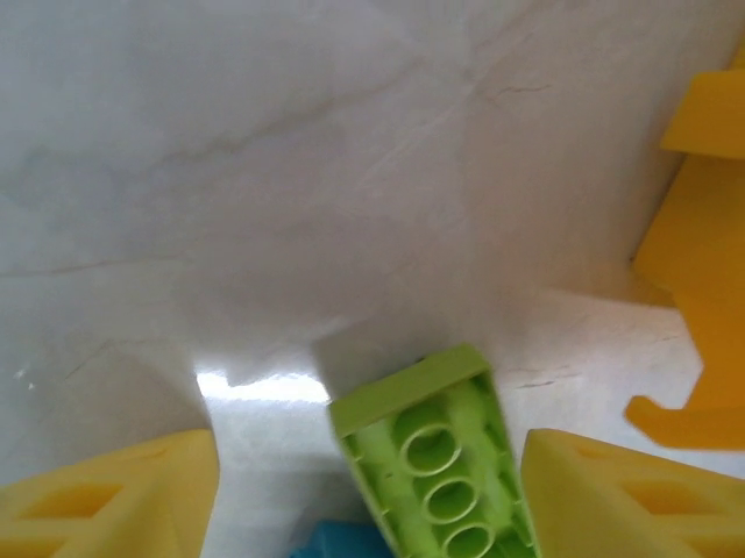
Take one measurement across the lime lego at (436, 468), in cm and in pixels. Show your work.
Physical span: about 3.2 cm
Endpoints: (361, 489), (510, 448)
Span in pixels = sqrt((510 - 361)^2 + (489 - 448)^2) = 155 px
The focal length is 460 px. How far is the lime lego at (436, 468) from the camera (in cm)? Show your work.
Depth = focal length * physical span / span in pixels = 460 * 3.2 / 155 = 9.5 cm
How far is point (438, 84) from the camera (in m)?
0.08
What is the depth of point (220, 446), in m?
0.09
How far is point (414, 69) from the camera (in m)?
0.08
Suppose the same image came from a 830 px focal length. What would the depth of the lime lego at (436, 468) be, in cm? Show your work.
Depth = focal length * physical span / span in pixels = 830 * 3.2 / 155 = 17.1 cm
